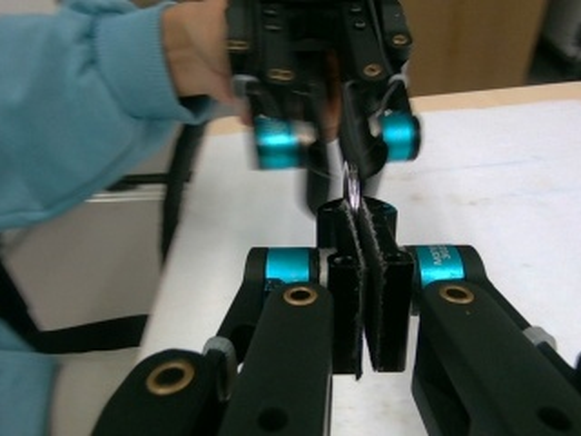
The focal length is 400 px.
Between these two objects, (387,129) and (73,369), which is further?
(73,369)

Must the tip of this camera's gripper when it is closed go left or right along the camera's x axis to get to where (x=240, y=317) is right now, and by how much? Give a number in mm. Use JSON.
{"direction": "left", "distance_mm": 25}

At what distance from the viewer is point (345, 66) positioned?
0.474 ft

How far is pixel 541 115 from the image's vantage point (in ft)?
1.599

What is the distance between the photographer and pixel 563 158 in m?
0.416

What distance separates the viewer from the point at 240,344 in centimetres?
7.6

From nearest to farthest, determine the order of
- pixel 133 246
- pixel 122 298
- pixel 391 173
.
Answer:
pixel 391 173
pixel 122 298
pixel 133 246

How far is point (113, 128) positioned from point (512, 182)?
37.5cm

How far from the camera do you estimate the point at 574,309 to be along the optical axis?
282 millimetres

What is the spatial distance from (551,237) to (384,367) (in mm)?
329

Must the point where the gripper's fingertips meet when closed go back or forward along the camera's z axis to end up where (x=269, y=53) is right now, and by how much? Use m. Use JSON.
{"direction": "forward", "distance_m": 0.029}

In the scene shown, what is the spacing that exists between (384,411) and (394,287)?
0.674 ft

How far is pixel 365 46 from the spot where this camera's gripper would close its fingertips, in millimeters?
74

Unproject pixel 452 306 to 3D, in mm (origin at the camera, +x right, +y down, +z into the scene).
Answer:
(28, 15, 66)

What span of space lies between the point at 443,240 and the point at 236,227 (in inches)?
7.86

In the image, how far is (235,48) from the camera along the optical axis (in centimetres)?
14.4

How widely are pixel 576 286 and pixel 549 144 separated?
0.695 ft

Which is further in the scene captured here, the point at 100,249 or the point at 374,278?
the point at 100,249

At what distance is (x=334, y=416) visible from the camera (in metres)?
0.251

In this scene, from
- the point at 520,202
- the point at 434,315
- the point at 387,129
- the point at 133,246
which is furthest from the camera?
the point at 133,246

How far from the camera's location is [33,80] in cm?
27.2

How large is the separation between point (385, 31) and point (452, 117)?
1.354 feet

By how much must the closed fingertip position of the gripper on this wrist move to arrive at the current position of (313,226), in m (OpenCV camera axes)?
(0.008, 0.002, 0.275)

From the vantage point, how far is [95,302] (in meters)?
1.248

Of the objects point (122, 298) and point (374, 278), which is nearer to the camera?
point (374, 278)

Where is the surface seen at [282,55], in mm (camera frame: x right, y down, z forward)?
(-3, -58, 140)

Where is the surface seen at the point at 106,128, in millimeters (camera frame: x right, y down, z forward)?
(-129, -63, 283)
